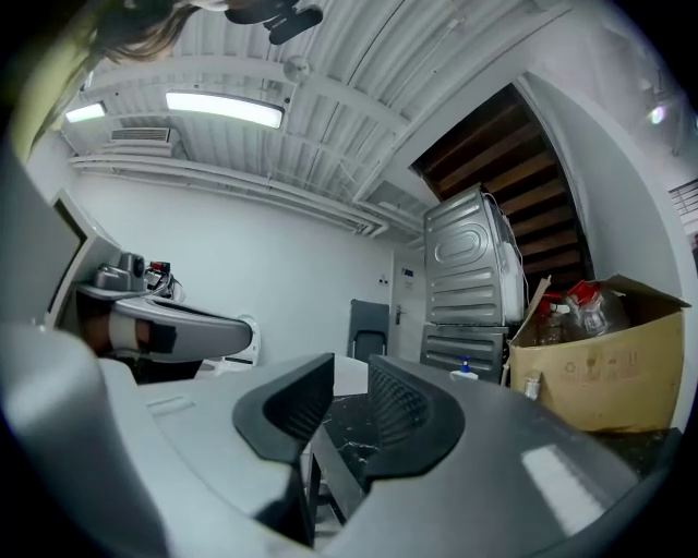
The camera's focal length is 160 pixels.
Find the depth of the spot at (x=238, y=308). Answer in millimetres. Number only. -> 1672
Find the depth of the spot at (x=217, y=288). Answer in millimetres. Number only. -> 1610
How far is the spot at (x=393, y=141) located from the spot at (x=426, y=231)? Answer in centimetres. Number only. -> 106.6
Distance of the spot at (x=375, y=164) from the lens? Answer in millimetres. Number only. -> 1614
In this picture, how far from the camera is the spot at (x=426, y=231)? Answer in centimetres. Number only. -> 110.7
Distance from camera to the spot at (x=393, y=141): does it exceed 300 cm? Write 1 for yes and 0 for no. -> 0
